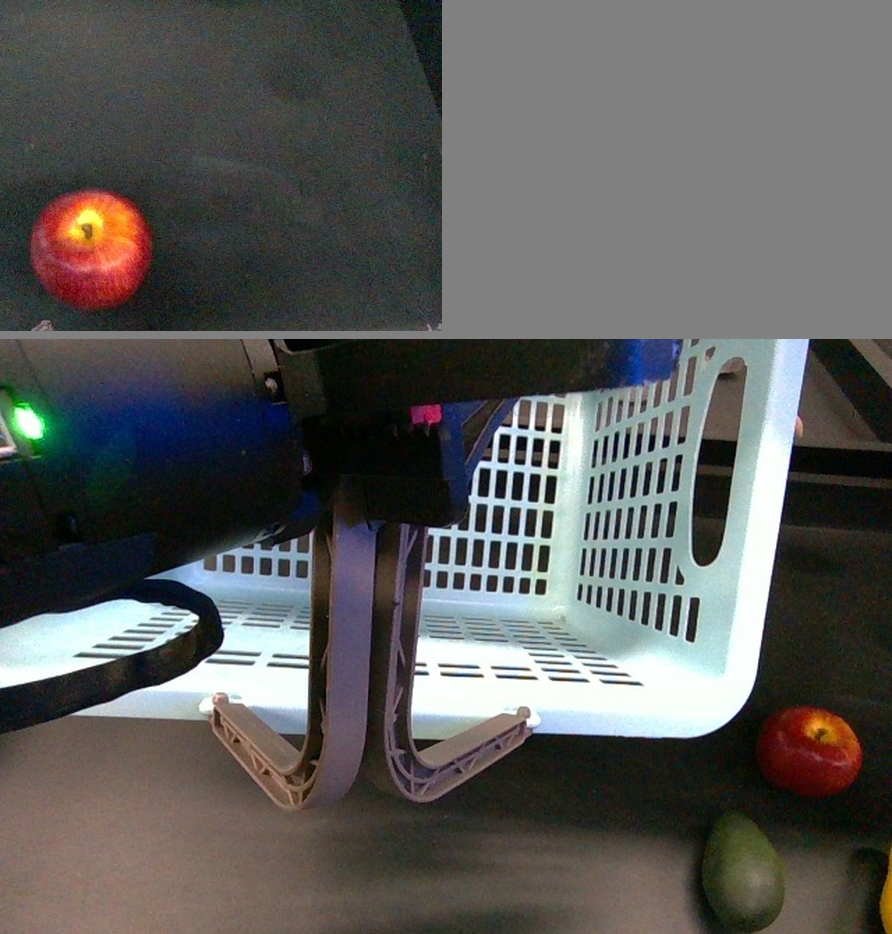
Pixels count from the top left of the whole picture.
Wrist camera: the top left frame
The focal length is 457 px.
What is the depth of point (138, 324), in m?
0.32
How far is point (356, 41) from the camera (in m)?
0.47
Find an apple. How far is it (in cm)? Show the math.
Location: (93, 249)
Edge pixels: (30, 250), (151, 250)
Span in the image = 151 − 30 = 121 px
True span ≈ 7.6 cm
Depth = focal length × true span / span in the image = 457 × 7.6 / 121 = 28.7 cm
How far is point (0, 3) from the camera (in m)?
0.46
